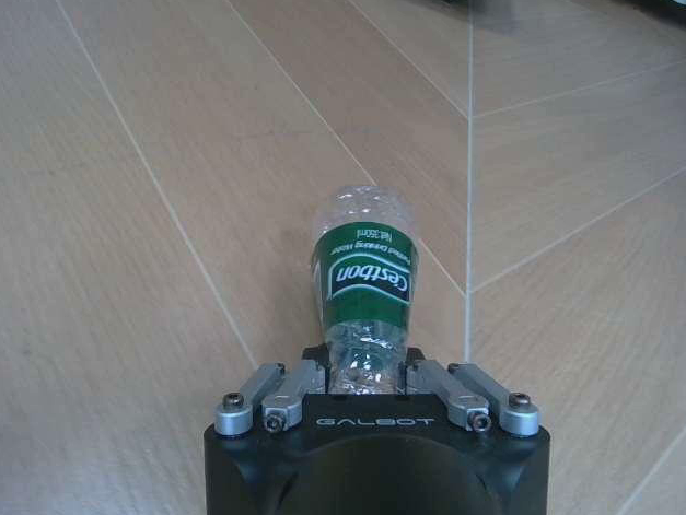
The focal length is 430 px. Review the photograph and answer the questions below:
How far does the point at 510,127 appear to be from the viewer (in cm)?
40.1

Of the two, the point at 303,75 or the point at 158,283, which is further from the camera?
the point at 303,75

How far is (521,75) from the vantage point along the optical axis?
46.3 cm

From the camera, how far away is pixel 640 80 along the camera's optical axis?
0.55 meters

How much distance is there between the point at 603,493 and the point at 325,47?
0.39m

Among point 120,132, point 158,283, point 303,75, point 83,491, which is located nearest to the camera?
point 83,491

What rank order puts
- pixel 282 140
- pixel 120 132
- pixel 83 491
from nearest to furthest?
1. pixel 83 491
2. pixel 120 132
3. pixel 282 140

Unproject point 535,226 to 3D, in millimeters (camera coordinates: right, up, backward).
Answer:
(150, 24, -334)

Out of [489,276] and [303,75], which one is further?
[303,75]

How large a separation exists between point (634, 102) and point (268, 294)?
0.51 meters

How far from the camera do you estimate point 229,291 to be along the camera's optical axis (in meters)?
0.23

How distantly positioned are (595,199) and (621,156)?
92mm

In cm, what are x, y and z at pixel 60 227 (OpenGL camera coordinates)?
(-15.2, 1.6, -22.8)

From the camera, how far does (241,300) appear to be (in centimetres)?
23.3

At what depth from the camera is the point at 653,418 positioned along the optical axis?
26.6 cm

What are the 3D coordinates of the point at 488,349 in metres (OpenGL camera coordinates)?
(0.088, -0.056, -0.259)

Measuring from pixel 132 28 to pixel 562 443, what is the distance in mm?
415

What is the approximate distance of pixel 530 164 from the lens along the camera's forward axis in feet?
1.24

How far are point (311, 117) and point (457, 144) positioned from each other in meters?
0.13

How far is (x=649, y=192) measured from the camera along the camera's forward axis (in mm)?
410

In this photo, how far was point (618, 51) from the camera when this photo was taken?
22.73 inches

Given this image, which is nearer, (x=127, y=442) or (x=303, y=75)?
(x=127, y=442)

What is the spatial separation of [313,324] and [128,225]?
11.8cm
